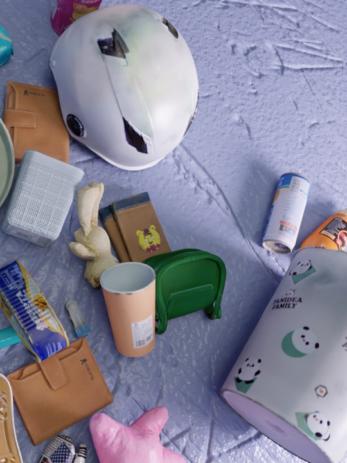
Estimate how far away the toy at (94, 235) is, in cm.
87.1
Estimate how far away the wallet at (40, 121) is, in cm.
92.4
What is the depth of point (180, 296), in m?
0.866
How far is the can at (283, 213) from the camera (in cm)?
100.5
